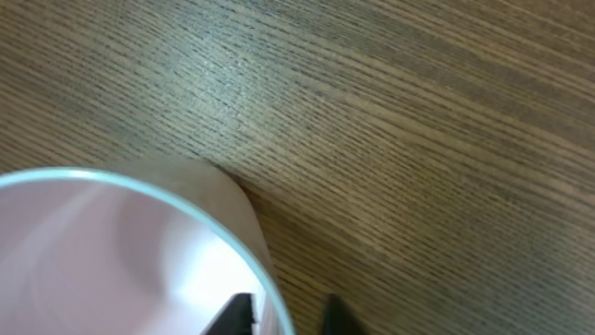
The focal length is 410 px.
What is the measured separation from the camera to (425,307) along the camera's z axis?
15.4 cm

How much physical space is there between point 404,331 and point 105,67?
0.15m

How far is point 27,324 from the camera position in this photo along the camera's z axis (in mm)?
99

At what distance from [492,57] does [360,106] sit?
5.0cm

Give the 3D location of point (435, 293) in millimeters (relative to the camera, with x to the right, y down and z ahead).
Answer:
(52, 47, 154)

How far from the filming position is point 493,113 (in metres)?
0.15

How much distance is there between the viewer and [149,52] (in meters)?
0.16

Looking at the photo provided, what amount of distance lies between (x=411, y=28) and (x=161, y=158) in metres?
0.10

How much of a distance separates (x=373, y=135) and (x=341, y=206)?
2.9cm

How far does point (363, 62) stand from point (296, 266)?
8.0cm

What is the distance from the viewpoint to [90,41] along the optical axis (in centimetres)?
15.7

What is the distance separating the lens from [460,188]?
0.15 metres

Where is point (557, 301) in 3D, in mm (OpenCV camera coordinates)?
(96, 49, 151)

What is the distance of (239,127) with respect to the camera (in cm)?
15.5

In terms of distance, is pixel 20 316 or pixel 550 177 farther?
pixel 550 177

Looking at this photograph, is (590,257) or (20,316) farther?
(590,257)

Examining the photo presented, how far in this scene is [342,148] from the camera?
0.502ft

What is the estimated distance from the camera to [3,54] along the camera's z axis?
16.0cm

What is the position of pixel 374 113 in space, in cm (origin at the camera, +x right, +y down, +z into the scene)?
(2.8, -2.0, 15.2)
